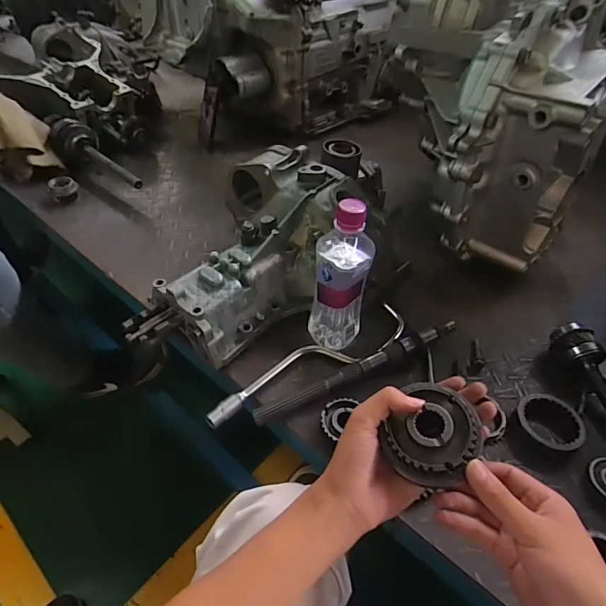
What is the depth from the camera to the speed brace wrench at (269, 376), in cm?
52.3
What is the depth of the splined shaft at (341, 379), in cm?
51.3
